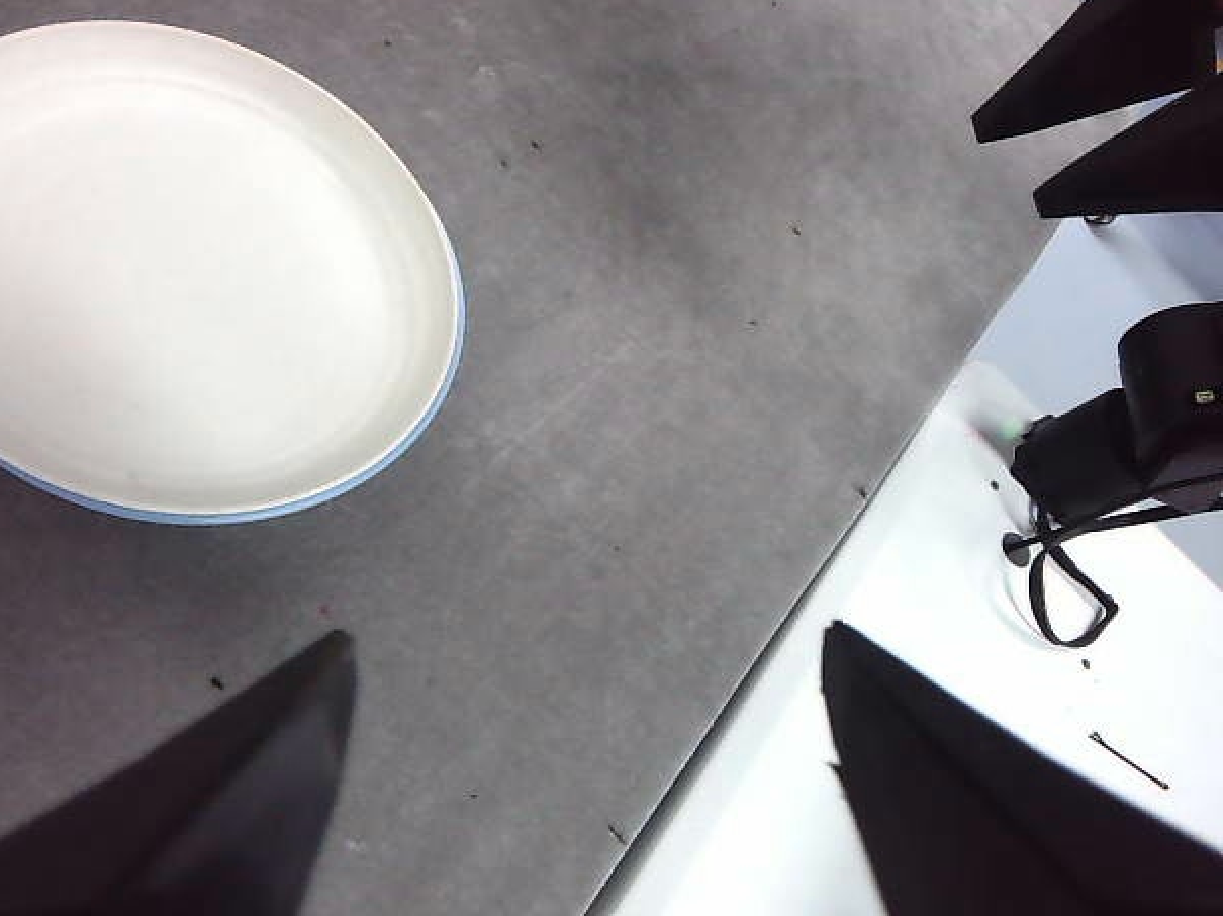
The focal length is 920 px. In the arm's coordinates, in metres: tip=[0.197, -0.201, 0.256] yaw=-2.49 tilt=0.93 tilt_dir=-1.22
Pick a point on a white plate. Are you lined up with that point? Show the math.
White plate: at (162, 271)
Where the gripper would land if lowered straight down: (341, 835)
Offset right in the picture ≈ -0.095 m
Offset up in the picture ≈ 0.190 m
Picture right, in the arm's axes = (cos(yaw), sin(yaw)) = (cos(-2.49), sin(-2.49)) = (-0.795, -0.606)
Picture up, in the arm's axes = (-sin(yaw), cos(yaw)) = (0.606, -0.795)
Move = offset right · picture right + offset up · picture up = -0.095 · (-0.795, -0.606) + 0.190 · (0.606, -0.795) = (0.191, -0.093) m
Goal = tip + move = (0.197, -0.201) + (0.191, -0.093) = (0.388, -0.294) m
Length of the move = √(0.191² + (-0.093)²) = 0.212 m
Lined up (within 0.02 m)? 0.212 ≥ 0.02, so no
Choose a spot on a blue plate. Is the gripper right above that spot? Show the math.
Blue plate: at (235, 514)
Where the gripper would land if lowered straight down: (341, 835)
Offset right in the picture ≈ -0.053 m
Offset up in the picture ≈ 0.092 m
Picture right, in the arm's axes = (cos(yaw), sin(yaw)) = (cos(-2.49), sin(-2.49)) = (-0.795, -0.606)
Picture up, in the arm's axes = (-sin(yaw), cos(yaw)) = (0.606, -0.795)
Move = offset right · picture right + offset up · picture up = -0.053 · (-0.795, -0.606) + 0.092 · (0.606, -0.795) = (0.098, -0.041) m
Goal = tip + move = (0.197, -0.201) + (0.098, -0.041) = (0.295, -0.242) m
Length of the move = √(0.098² + (-0.041)²) = 0.106 m
Lined up (within 0.02 m)? 0.106 ≥ 0.02, so no
